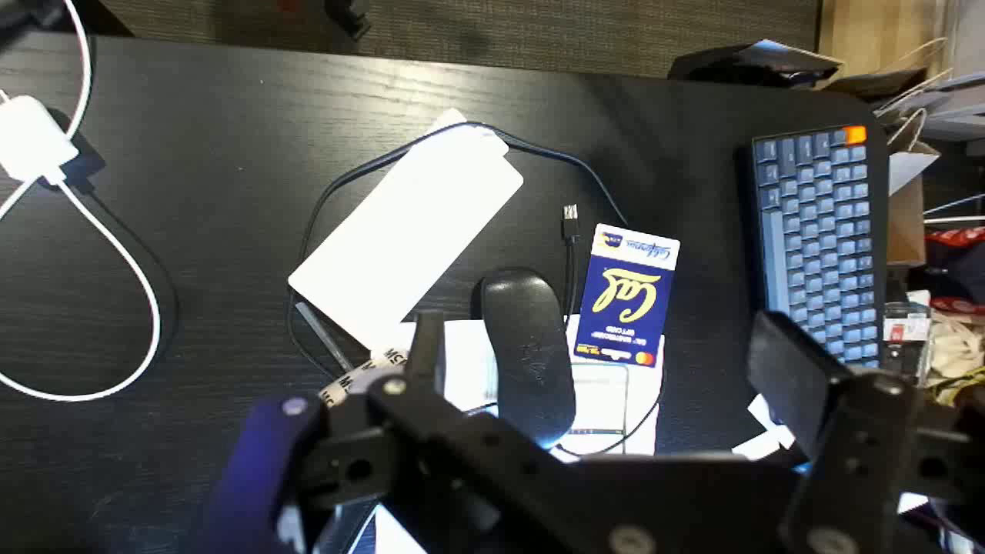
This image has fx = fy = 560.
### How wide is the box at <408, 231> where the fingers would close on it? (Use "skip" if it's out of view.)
~95 millimeters.

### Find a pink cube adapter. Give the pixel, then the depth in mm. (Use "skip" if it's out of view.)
skip

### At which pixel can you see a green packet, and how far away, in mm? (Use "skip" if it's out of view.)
skip

